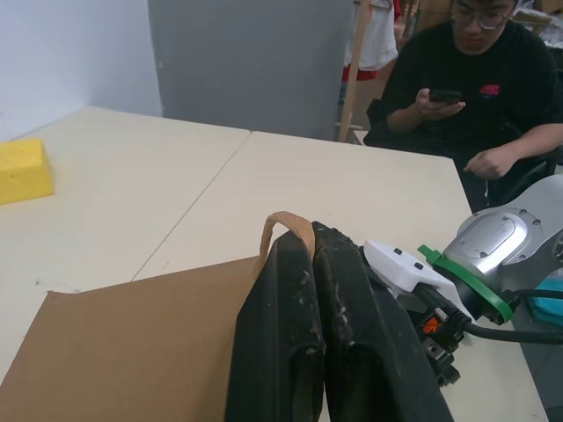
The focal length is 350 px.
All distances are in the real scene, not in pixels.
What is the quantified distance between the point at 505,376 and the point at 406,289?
181 millimetres

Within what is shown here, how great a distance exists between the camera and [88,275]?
1.214 ft

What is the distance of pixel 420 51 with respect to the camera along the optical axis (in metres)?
0.99

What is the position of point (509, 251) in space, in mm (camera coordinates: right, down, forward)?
(152, 26, 230)

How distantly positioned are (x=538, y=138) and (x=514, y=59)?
22.2 cm

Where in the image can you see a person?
(493,97)

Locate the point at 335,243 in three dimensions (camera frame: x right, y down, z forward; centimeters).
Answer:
(1.3, 0.7, 8.1)

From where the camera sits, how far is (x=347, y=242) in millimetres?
82

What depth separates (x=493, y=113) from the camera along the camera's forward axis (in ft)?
3.18

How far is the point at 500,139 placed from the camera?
991 mm

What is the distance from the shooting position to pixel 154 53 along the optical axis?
0.95 meters

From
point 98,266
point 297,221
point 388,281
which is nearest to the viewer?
point 297,221

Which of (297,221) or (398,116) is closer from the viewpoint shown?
(297,221)

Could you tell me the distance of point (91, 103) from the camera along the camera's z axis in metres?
0.79

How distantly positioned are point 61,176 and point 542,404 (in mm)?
639

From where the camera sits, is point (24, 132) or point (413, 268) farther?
point (24, 132)

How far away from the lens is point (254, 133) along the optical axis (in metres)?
0.70

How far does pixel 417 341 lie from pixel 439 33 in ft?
3.69
